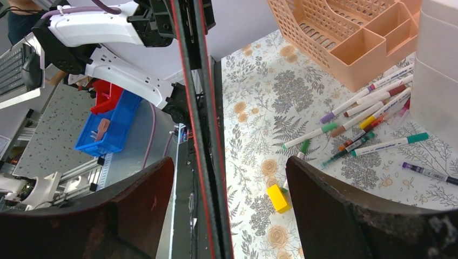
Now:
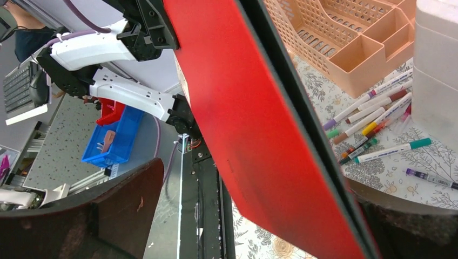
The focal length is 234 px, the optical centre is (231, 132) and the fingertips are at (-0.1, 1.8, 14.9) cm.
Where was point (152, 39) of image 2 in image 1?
[158, 25]
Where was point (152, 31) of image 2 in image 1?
[157, 17]
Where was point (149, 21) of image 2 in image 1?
[155, 6]
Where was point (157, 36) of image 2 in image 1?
[163, 22]
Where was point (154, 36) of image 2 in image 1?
[159, 22]
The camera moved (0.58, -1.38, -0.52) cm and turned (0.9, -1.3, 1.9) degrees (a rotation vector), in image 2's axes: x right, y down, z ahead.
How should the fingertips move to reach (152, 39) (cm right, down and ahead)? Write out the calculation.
Same point in image 1: (158, 25)
Lens distortion: small
Corrected for the turn = (158, 25) rotated by (-0.9, 1.3, -1.9) degrees = (161, 32)
Shift in x = 161 - 152 = 9 px, too small to triangulate
Depth by eye ~ 28.7 cm
Right of the camera = (x - centre x) * depth / focal length = (152 - 231) * 28.7 / 234 = -9.7 cm
Down from the camera = (y - centre y) * depth / focal length = (39 - 132) * 28.7 / 234 = -11.4 cm
From the fingertips = (right, down, depth) - fingertips = (-9.7, -11.4, 28.7) - (-0.1, 1.8, 14.9) = (-9.6, -13.2, 13.8) cm
Between the fingers? no
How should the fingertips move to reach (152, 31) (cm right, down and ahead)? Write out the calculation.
Same point in image 1: (157, 17)
Lens distortion: small
Corrected for the turn = (157, 17) rotated by (-0.9, 1.3, -1.9) degrees = (160, 25)
Shift in x = 160 - 152 = 8 px, too small to triangulate
Depth by eye ~ 28.1 cm
Right of the camera = (x - centre x) * depth / focal length = (152 - 231) * 28.1 / 234 = -9.5 cm
Down from the camera = (y - centre y) * depth / focal length = (31 - 132) * 28.1 / 234 = -12.1 cm
From the fingertips = (right, down, depth) - fingertips = (-9.5, -12.1, 28.1) - (-0.1, 1.8, 14.9) = (-9.4, -13.9, 13.2) cm
Between the fingers? no
